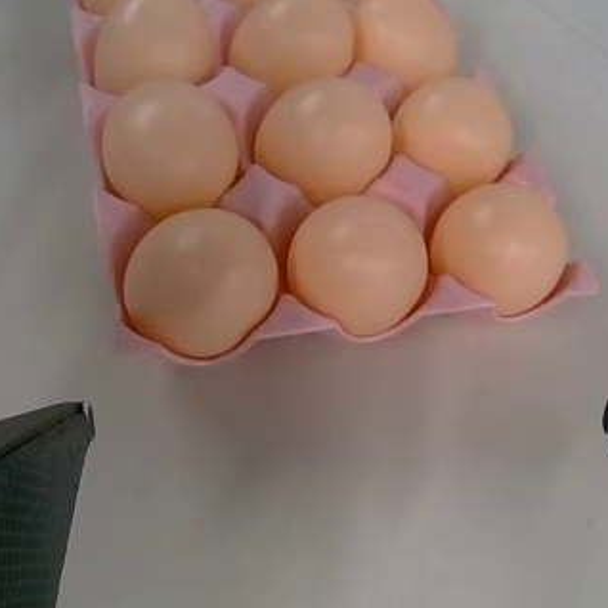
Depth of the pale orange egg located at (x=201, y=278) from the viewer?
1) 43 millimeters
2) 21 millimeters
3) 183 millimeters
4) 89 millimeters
3) 183 millimeters
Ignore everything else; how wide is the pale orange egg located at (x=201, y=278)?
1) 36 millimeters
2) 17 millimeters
1) 36 millimeters
